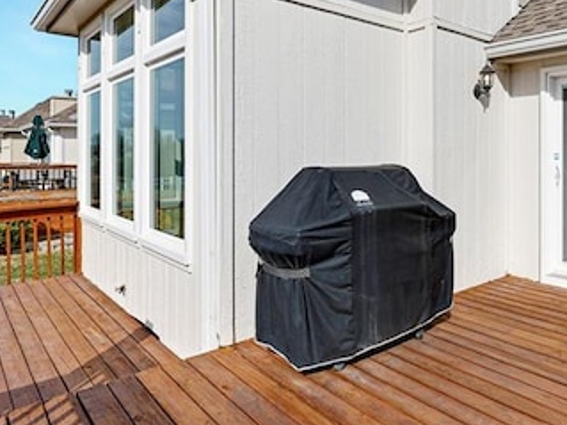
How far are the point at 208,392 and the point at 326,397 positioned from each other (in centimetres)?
61

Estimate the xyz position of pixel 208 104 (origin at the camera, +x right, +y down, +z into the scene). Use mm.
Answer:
(-443, -695, 3042)

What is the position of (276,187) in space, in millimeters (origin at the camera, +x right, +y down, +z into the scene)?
(-23, -186, 3304)

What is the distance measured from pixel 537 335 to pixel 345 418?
1.61m

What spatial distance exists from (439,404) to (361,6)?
2861 millimetres

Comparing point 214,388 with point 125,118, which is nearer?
point 214,388

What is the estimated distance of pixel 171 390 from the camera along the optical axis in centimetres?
276

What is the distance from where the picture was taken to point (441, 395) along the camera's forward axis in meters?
2.45

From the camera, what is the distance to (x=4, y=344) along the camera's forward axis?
4209 millimetres

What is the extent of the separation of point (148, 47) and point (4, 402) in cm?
263

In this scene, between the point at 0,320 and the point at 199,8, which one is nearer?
the point at 199,8

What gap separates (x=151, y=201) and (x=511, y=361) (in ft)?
9.87

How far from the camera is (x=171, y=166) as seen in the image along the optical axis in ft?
12.5

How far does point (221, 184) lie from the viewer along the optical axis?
3089mm

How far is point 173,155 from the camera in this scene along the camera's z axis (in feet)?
12.3

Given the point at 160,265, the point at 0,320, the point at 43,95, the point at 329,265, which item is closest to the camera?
the point at 329,265

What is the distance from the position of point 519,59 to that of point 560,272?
2.06 meters

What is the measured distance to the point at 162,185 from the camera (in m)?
4.00

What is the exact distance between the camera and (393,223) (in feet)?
9.29

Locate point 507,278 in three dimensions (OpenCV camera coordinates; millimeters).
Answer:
(2210, 648, 4415)

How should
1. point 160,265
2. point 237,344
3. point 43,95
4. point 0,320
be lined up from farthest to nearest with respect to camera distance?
point 43,95, point 0,320, point 160,265, point 237,344

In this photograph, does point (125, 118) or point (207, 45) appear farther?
point (125, 118)

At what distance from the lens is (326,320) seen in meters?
2.76
